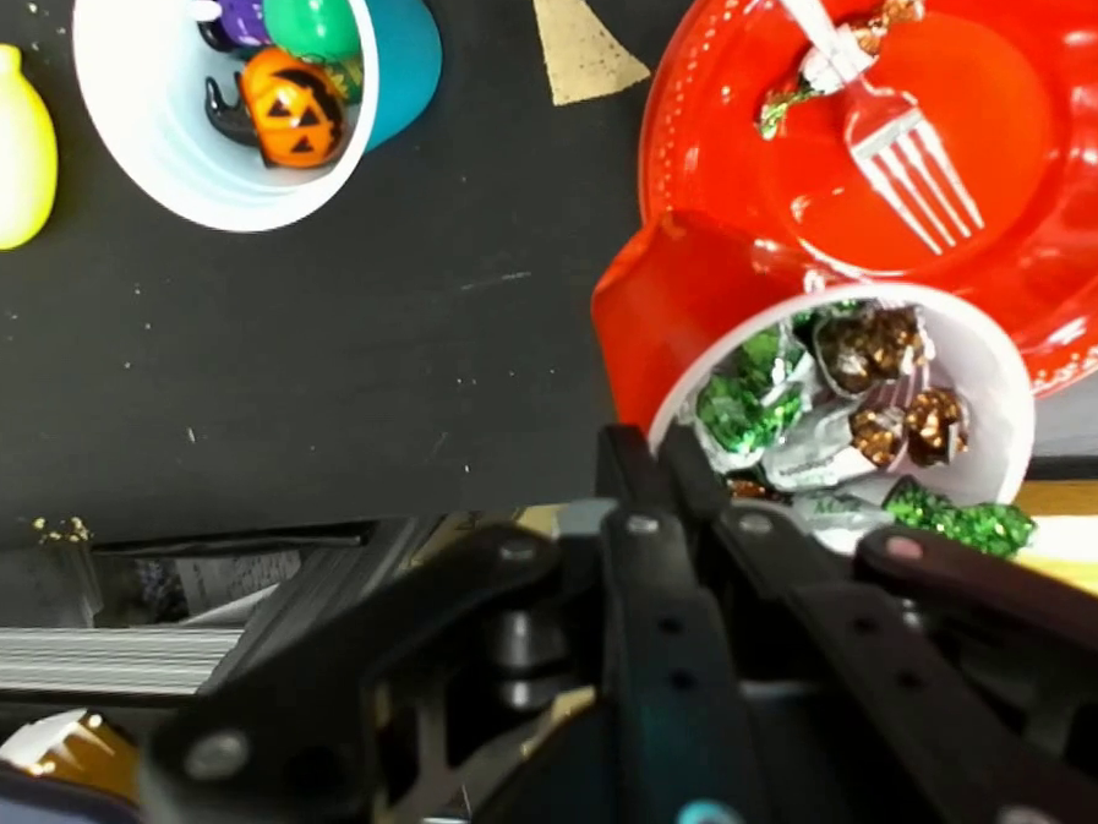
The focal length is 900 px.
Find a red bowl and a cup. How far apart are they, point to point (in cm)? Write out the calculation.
Red bowl: at (1074, 63), depth ≈ 29.5 cm
Cup: at (148, 63), depth ≈ 29.4 cm
Offset across the image ≈ 30.3 cm
Depth offset = 29.5 - 29.4 = 0.1 cm
Distance = √(offset across the image² + depth offset²) = √(30.3² + 0.1²) = 30.3 cm
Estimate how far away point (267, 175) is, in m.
0.313
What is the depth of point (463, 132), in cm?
37.8
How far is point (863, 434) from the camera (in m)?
0.179
